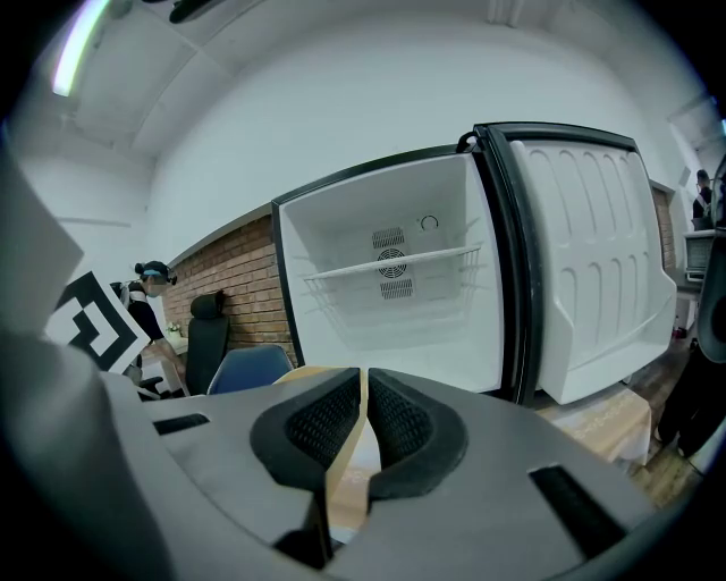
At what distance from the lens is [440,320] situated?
46.8 centimetres

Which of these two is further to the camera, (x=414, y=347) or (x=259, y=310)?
(x=259, y=310)

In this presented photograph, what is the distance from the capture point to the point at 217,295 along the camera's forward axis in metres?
0.867

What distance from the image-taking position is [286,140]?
62.5 cm

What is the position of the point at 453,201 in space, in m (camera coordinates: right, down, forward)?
(0.205, -0.195, 0.344)

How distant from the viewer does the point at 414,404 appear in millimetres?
63

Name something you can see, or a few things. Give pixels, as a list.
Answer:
- fridge door (591,261)

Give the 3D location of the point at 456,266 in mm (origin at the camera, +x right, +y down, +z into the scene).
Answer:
(250, -55, 427)

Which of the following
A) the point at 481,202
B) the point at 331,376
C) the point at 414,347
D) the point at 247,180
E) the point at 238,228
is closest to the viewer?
the point at 331,376

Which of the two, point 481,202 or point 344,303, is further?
point 344,303

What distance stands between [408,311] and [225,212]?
104.0 centimetres

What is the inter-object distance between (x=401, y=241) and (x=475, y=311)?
271 millimetres

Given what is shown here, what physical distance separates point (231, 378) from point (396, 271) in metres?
0.804

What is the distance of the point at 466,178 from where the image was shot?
0.248m

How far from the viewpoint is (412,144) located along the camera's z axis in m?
0.518

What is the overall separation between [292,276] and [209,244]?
4.000 feet

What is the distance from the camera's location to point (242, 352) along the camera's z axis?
62.8cm

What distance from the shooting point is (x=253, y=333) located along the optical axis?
937mm
